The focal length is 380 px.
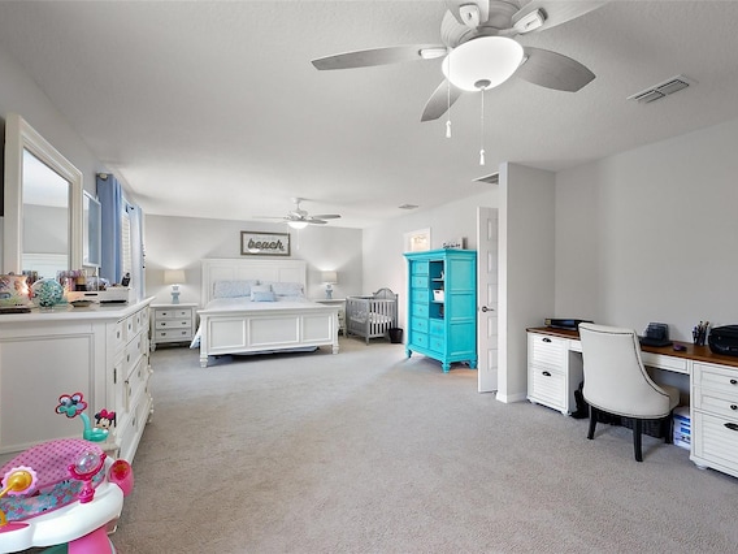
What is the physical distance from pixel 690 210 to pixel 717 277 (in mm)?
559

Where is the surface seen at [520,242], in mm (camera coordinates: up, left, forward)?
(345, -1527, 3736)

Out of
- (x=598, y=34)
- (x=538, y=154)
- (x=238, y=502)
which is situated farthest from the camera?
(x=538, y=154)

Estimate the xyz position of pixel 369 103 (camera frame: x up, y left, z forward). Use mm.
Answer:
(1131, -11, 2477)

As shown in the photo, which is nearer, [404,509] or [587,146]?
[404,509]

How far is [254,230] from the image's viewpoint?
7.74 m

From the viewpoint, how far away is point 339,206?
6030mm

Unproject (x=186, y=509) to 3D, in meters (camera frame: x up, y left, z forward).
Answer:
(-1.23, 0.96, 2.06)

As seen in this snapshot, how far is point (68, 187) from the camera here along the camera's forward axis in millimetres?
2741

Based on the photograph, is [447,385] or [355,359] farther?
[355,359]

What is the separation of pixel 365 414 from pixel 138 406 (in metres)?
1.75

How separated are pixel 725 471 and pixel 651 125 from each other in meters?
2.37

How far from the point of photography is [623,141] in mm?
3035

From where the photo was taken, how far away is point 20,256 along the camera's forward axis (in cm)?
201

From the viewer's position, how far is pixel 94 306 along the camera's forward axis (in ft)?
7.22

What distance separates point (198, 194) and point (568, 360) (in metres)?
4.89

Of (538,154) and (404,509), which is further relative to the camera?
(538,154)

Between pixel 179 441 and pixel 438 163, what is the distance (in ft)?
10.8

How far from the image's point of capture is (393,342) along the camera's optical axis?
7009 millimetres

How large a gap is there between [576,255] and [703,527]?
2479mm

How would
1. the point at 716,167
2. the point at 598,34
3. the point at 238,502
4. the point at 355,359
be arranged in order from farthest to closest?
the point at 355,359
the point at 716,167
the point at 238,502
the point at 598,34

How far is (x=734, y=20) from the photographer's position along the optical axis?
1586 mm

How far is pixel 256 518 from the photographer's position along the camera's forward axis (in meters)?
1.97
